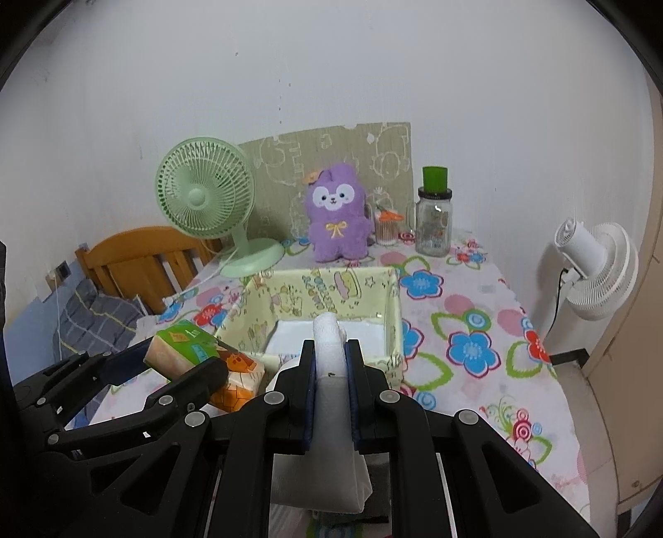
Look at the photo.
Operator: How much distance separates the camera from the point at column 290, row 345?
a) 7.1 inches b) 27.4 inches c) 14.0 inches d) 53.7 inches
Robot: c)
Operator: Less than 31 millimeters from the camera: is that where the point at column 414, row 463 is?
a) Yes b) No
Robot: b)
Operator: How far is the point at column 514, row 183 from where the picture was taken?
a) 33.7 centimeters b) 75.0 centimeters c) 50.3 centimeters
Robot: c)
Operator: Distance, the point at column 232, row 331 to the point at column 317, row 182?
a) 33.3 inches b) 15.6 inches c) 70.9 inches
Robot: b)
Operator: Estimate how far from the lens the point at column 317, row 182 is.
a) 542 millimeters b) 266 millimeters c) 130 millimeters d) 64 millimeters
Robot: a)
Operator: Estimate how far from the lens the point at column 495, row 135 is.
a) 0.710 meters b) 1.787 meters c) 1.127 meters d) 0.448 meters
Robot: d)
